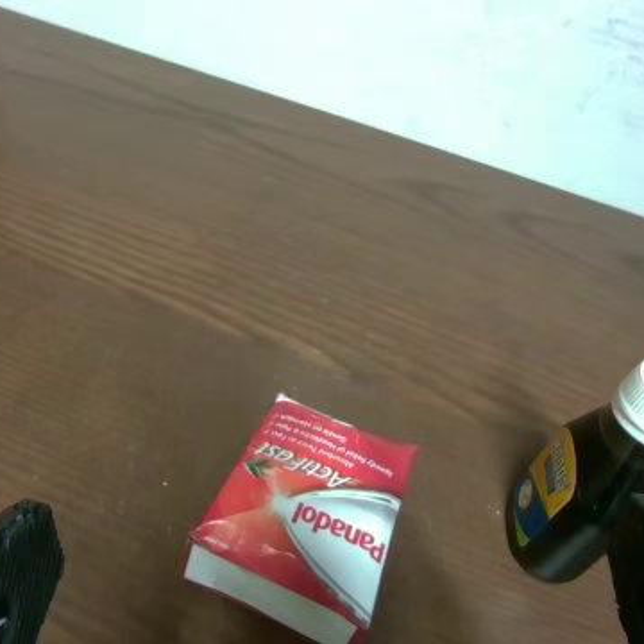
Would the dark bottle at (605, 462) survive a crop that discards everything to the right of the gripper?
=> no
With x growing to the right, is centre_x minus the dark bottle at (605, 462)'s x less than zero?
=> yes
